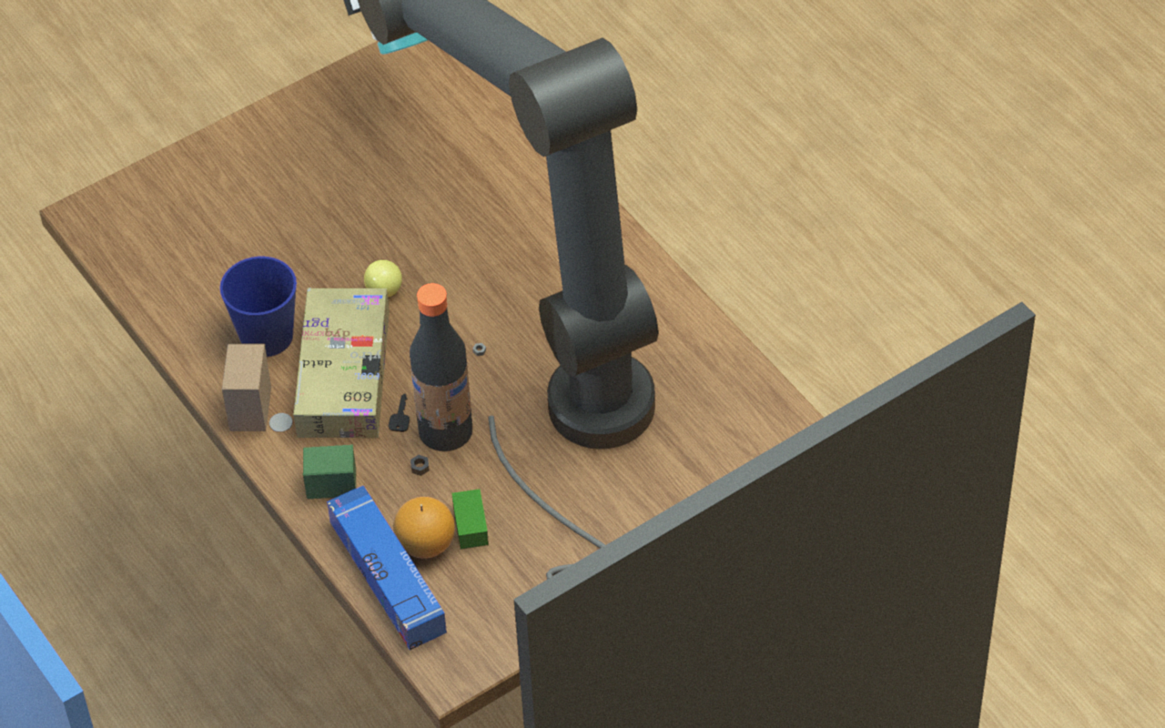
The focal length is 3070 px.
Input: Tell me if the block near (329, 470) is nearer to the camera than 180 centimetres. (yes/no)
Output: no
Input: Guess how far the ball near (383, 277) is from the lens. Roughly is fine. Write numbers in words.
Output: three hundred forty-five centimetres
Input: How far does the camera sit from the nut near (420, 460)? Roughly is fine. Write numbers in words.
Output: three hundred thirty-three centimetres
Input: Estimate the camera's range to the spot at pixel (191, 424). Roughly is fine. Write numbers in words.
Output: four hundred twenty centimetres
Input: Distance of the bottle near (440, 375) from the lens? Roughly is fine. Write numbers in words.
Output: three hundred twenty-four centimetres
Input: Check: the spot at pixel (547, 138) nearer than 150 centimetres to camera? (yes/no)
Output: no
